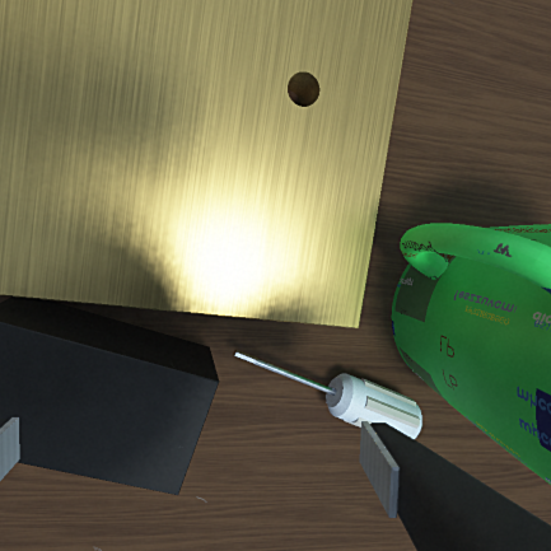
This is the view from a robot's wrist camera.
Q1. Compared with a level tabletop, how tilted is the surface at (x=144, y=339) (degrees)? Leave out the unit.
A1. 90

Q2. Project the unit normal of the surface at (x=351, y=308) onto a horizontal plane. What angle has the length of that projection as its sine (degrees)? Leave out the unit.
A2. 0

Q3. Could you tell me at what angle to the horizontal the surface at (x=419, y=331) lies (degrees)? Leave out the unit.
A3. 84

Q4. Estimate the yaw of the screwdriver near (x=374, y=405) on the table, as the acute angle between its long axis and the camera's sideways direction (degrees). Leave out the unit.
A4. 26

